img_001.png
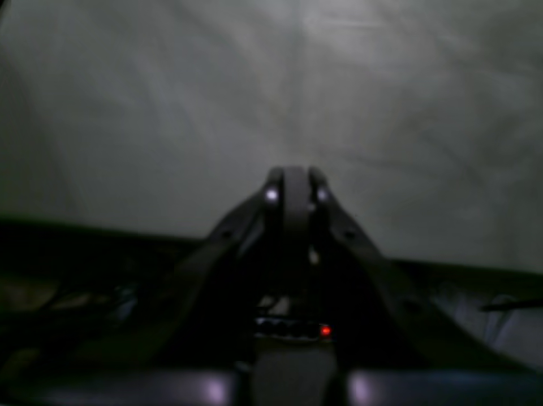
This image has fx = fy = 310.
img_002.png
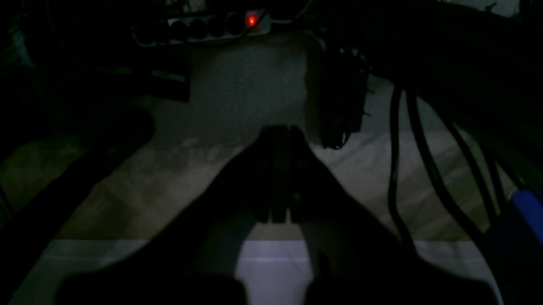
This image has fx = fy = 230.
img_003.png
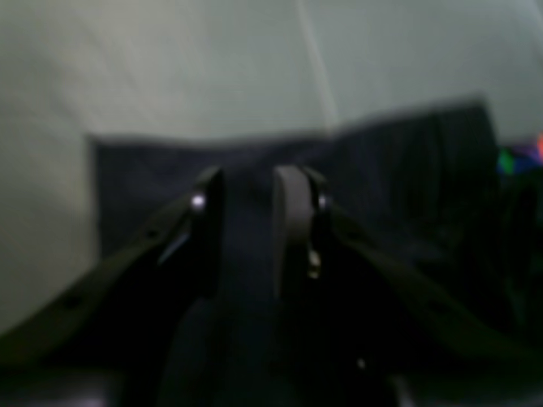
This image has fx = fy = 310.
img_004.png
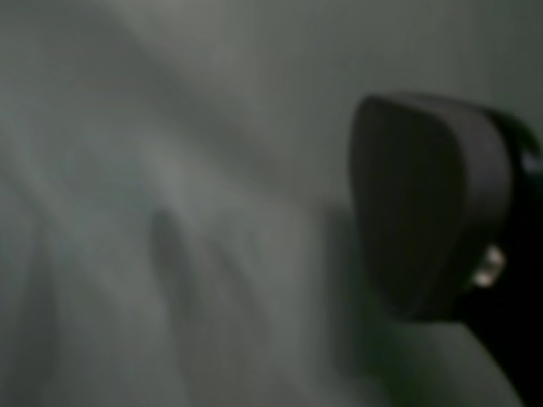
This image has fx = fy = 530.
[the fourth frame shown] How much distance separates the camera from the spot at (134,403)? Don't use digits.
Nineteen centimetres.

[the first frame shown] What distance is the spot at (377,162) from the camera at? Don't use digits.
Twenty-four centimetres.

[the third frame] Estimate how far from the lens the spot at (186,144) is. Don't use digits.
Eighteen centimetres.

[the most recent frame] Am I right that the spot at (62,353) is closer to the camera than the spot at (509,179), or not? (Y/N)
N.

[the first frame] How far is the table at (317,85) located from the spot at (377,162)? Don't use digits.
Nine centimetres.

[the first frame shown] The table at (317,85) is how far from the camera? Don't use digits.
Twenty-seven centimetres.

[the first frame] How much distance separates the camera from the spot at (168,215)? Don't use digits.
Twenty-six centimetres.

